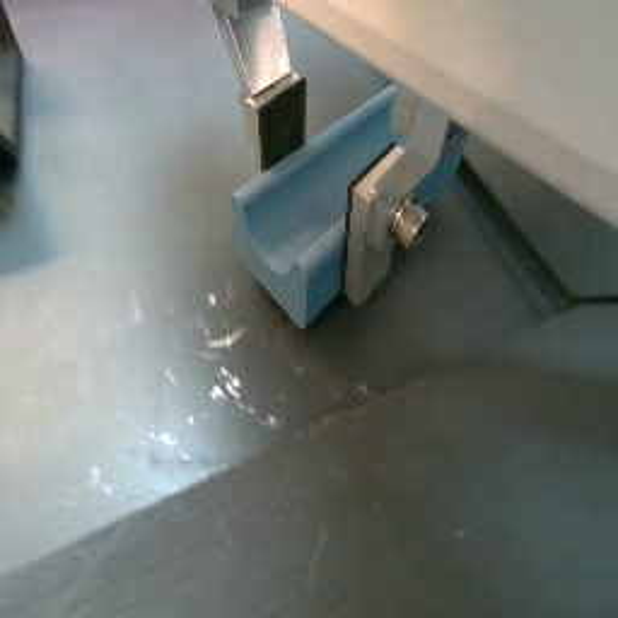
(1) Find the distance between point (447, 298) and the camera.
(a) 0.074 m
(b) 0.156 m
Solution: b
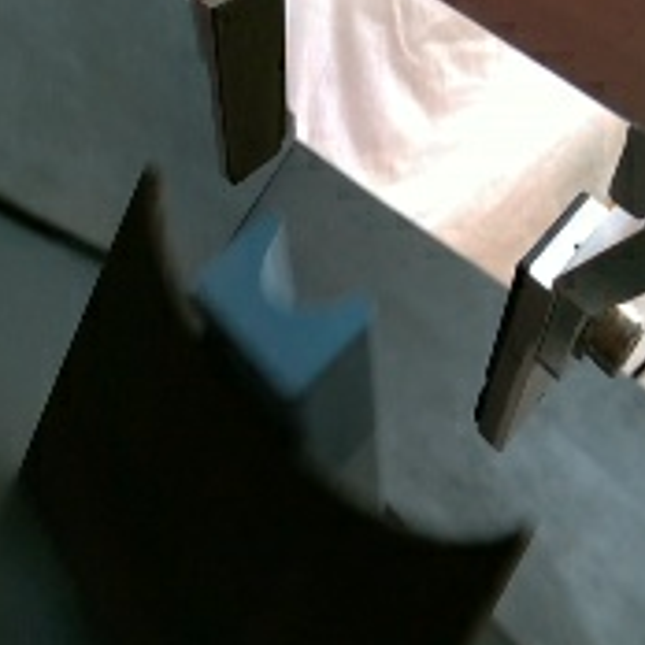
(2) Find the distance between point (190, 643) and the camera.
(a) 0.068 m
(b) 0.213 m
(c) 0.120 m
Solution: c
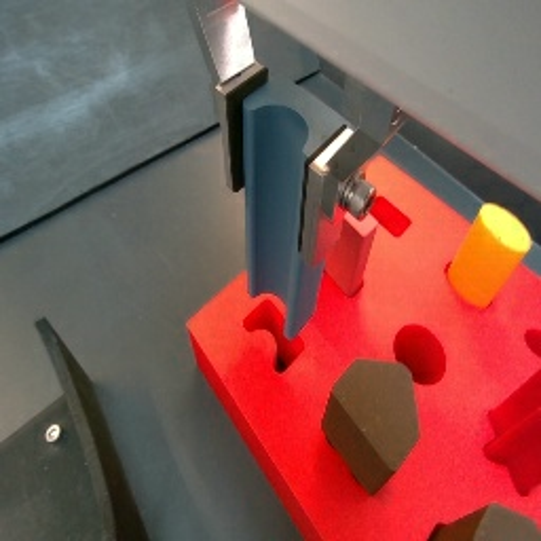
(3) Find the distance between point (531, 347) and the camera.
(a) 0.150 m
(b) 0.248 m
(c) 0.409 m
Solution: b
